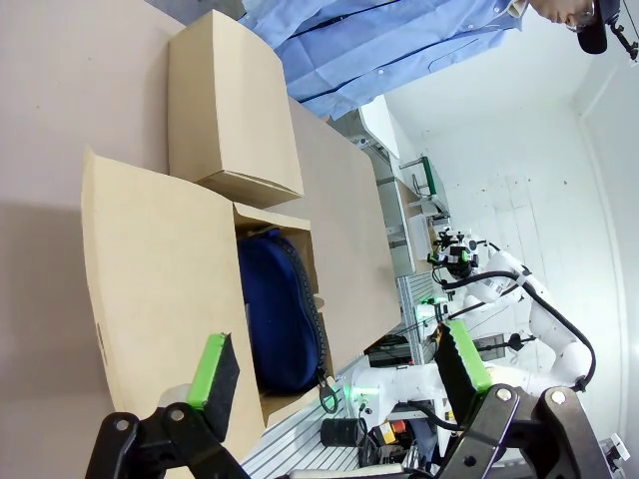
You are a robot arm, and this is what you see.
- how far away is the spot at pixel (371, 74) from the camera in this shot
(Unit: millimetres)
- 765 millimetres.
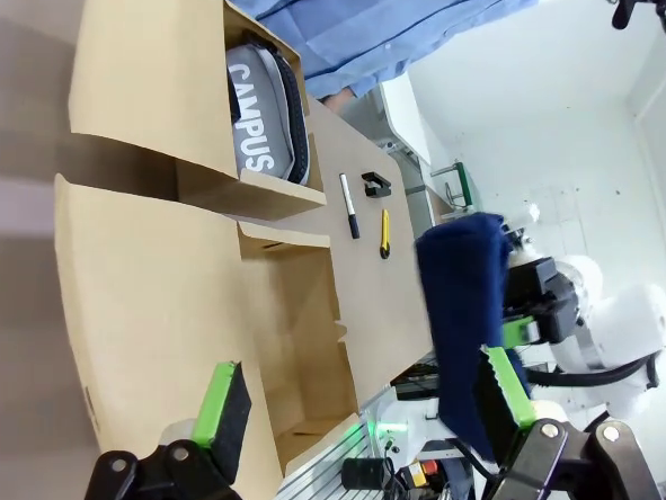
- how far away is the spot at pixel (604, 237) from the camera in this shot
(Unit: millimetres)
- 2913 millimetres.
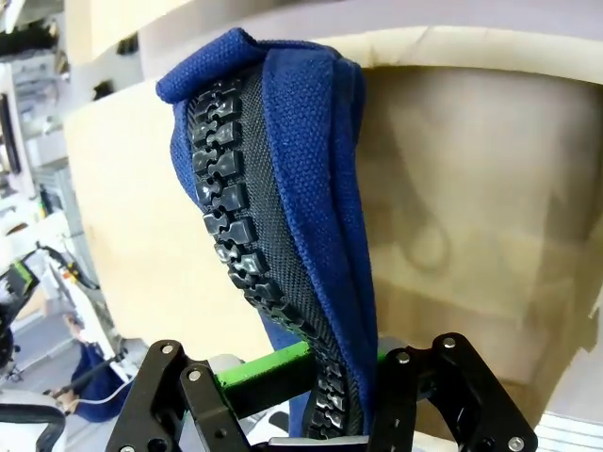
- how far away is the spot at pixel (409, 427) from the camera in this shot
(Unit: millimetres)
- 77 millimetres.
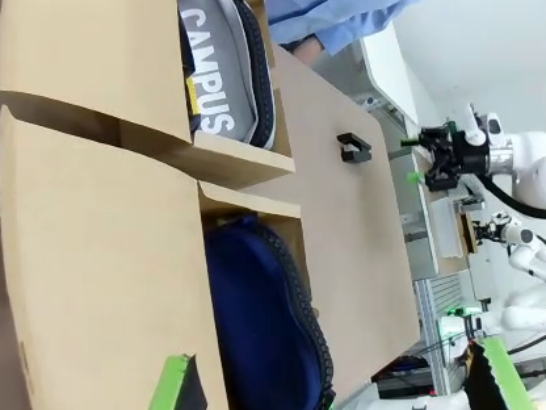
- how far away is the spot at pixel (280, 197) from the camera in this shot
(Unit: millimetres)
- 684 millimetres.
